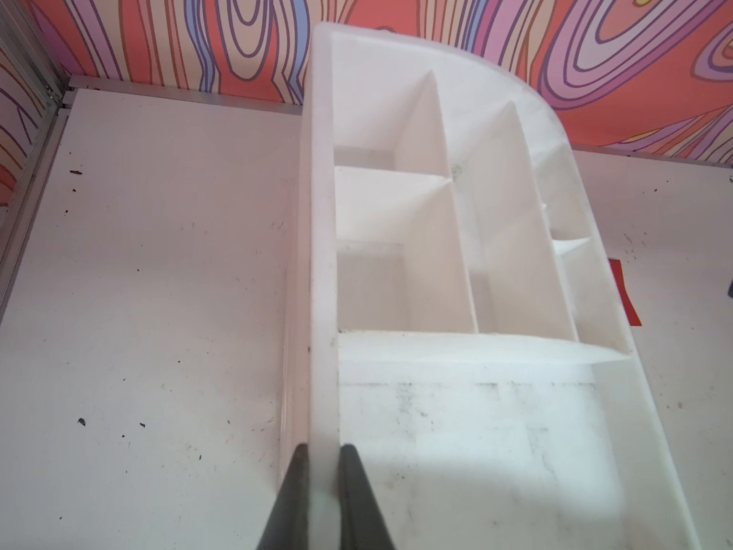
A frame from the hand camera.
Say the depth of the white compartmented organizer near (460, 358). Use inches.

6.1

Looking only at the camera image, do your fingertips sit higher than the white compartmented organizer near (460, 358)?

no

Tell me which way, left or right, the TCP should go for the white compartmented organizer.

right

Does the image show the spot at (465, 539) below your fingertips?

yes

